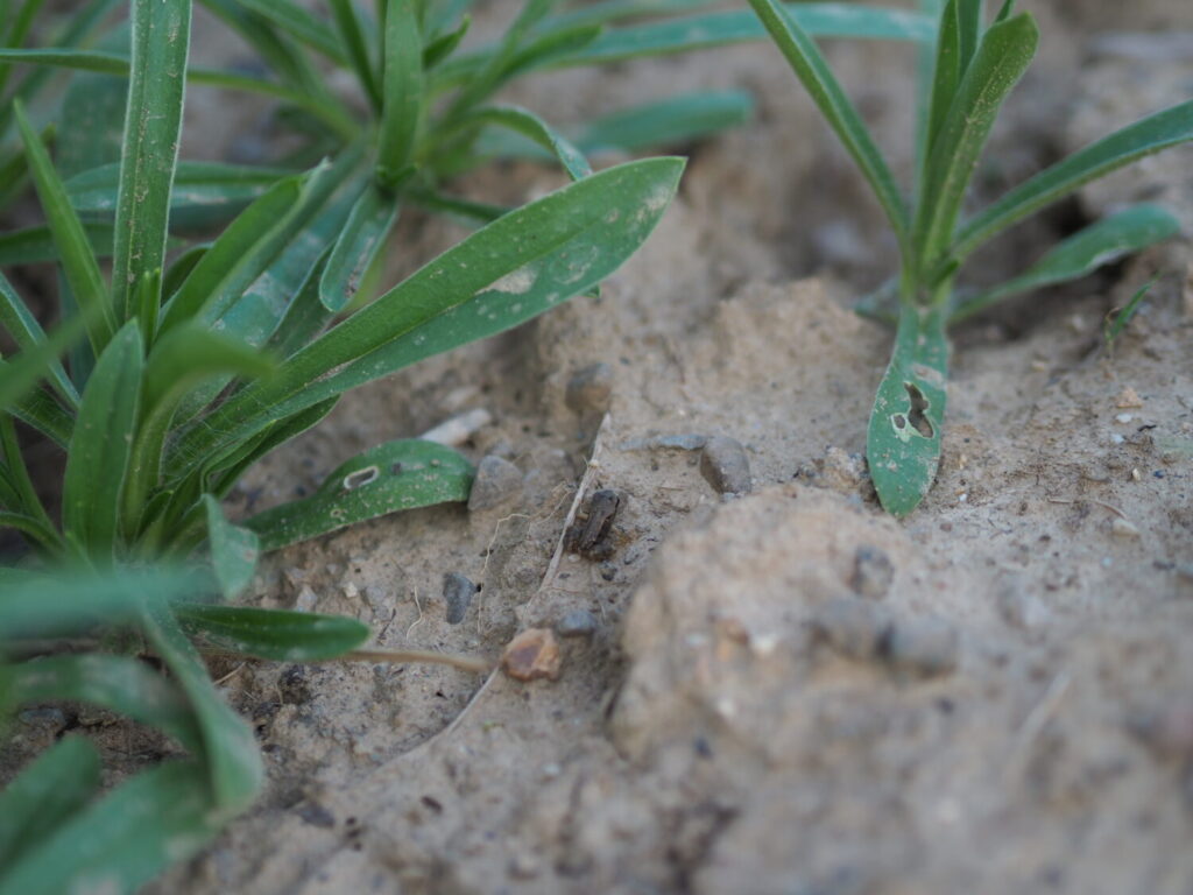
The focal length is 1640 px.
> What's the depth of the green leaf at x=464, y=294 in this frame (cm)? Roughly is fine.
18 centimeters.
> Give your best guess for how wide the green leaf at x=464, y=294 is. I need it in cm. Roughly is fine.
1 centimeter.
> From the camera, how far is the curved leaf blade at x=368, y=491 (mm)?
189 millimeters.
